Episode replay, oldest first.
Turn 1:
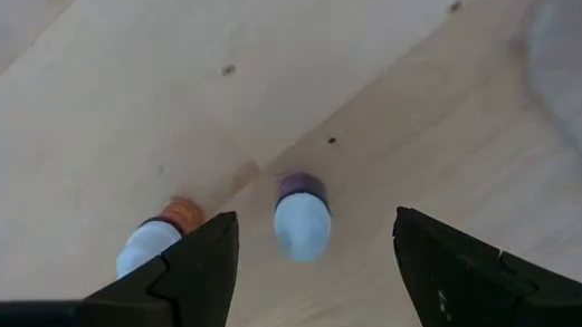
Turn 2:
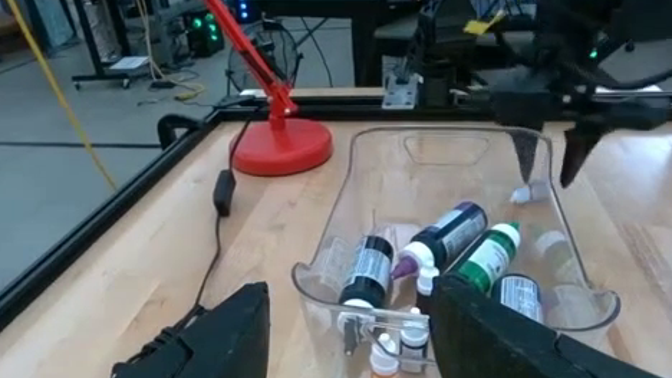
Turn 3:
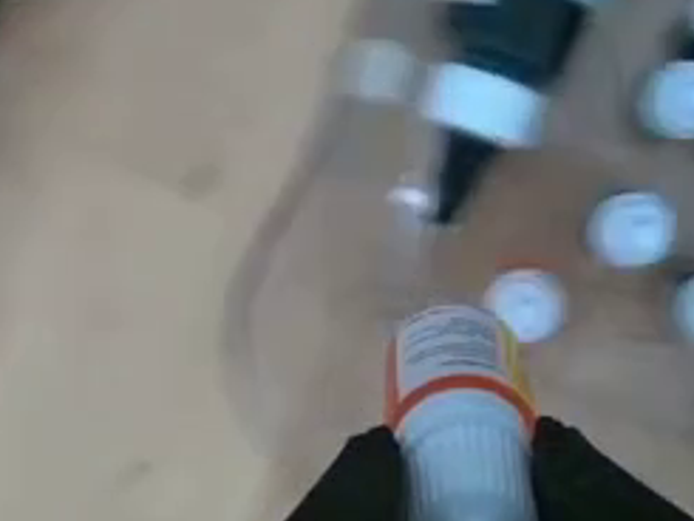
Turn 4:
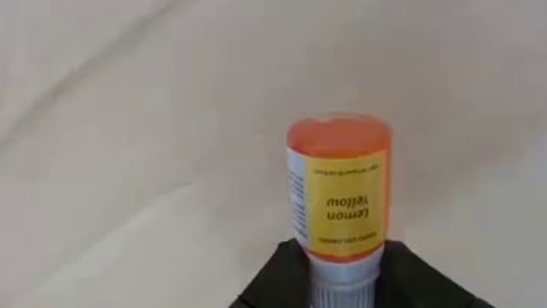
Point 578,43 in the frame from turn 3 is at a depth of 247 mm.
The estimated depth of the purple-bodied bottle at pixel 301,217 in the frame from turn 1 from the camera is 119 mm.
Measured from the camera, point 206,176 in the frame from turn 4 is 136 mm away.
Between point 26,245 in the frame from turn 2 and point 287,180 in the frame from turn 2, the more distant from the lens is point 26,245 in the frame from turn 2.
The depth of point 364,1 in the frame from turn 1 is 130 mm.
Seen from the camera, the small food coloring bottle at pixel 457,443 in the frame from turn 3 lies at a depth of 101 mm.
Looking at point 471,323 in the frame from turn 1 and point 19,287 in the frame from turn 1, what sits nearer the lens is point 471,323 in the frame from turn 1.
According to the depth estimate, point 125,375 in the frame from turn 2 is 61 mm from the camera.
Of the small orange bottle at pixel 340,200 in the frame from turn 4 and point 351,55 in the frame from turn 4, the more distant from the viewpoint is point 351,55 in the frame from turn 4.
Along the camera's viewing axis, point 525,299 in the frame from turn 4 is 132 mm out.
